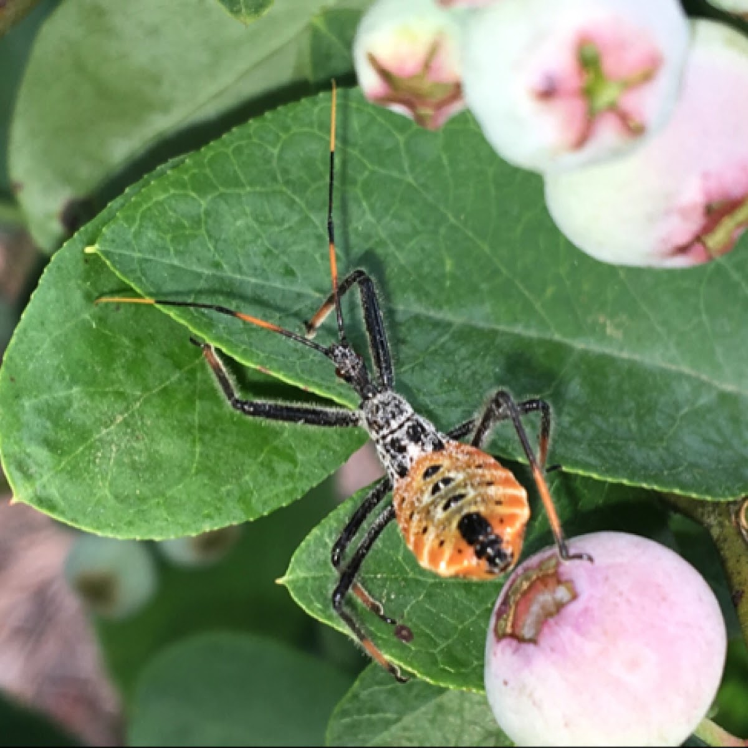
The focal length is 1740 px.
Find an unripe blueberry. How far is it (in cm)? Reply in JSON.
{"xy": [111, 575], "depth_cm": 15.1}
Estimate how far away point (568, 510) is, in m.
0.103
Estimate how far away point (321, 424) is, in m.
0.109
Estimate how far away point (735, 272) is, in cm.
9.8
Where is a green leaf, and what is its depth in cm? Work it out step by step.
Position in the image: (441, 597)
Opposite edges: (311, 614), (662, 510)
Span in pixels = √((662 - 311)² + (614 - 510)²) = 366 px
True span ≈ 2.1 cm
Depth = focal length · true span / span in pixels = 1740 · 2.1 / 366 = 10.0 cm
